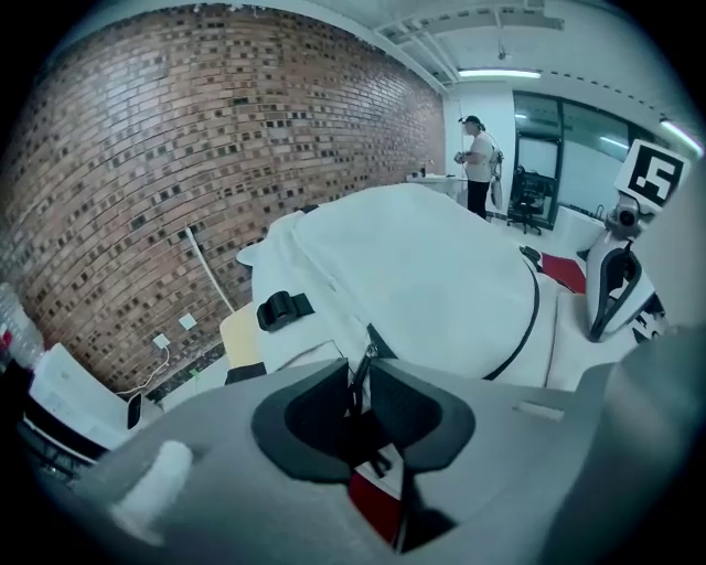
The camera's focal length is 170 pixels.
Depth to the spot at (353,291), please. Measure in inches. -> 5.6
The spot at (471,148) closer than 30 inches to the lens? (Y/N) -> N
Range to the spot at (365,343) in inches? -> 4.9
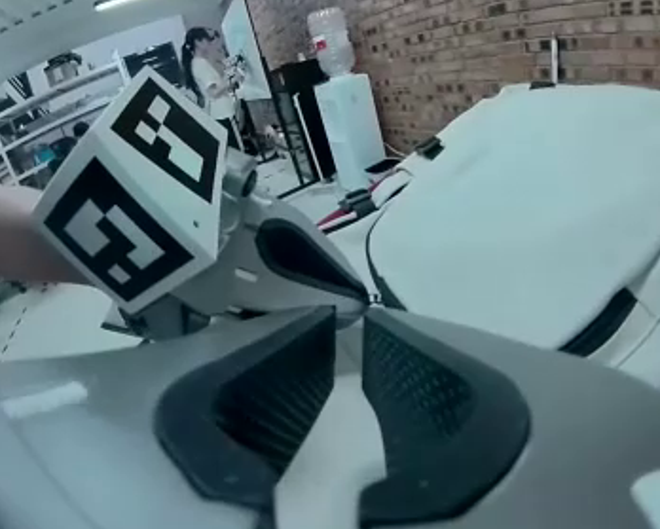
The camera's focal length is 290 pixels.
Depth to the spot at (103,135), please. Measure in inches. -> 3.0
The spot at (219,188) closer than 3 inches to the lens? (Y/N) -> N
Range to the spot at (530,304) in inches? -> 5.6
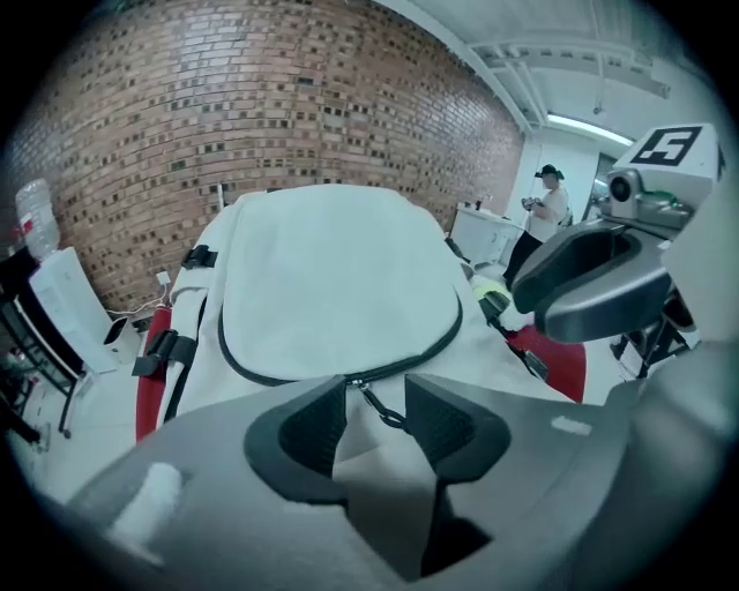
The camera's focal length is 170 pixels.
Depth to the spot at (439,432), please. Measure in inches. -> 2.5
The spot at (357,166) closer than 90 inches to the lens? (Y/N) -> Y
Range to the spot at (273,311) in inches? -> 5.5
